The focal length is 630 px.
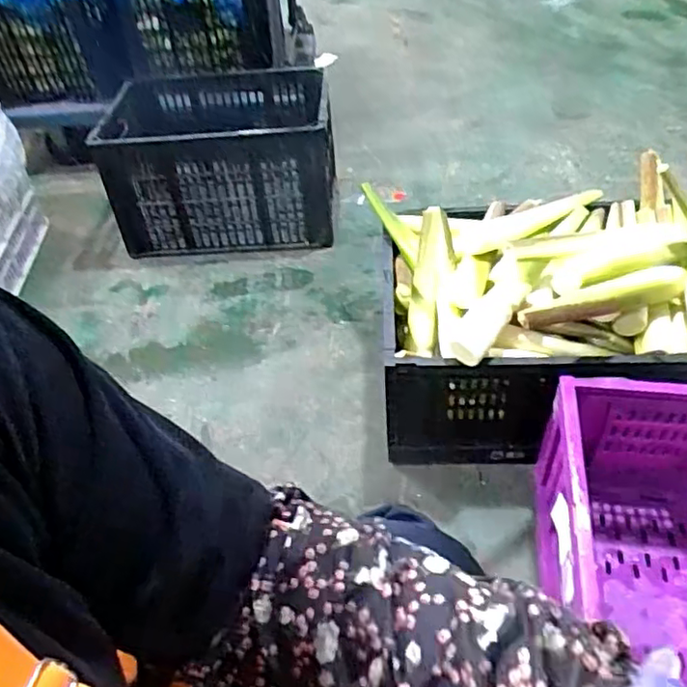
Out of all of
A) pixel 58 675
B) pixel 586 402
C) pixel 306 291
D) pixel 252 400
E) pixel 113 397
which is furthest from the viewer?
pixel 306 291

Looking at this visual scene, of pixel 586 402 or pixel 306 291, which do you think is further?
pixel 306 291

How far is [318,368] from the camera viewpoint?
1162 mm

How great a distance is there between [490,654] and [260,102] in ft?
5.418

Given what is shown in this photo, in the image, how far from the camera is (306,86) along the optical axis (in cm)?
157.6

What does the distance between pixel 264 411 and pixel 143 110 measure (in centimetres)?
102.4

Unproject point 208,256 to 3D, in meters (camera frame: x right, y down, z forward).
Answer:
(-0.317, -0.206, 1.492)

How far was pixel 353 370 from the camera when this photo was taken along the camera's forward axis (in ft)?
3.742

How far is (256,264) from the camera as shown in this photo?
146.3cm

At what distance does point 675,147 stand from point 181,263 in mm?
1324

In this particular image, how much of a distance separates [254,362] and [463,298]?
0.483 m

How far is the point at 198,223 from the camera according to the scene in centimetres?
147.0

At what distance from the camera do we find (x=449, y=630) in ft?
0.903

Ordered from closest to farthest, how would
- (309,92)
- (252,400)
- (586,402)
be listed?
(586,402), (252,400), (309,92)

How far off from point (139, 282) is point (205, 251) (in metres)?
0.165

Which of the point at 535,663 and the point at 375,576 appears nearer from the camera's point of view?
the point at 535,663

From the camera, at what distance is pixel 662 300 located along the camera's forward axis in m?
0.850

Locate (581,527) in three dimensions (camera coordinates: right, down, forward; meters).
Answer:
(0.252, 0.195, 0.672)

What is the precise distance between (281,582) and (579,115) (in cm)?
176.2

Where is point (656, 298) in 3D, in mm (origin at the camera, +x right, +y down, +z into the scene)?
(419, -60, 847)

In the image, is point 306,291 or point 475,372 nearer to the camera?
point 475,372

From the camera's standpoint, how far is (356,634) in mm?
299

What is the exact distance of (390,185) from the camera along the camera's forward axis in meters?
1.705
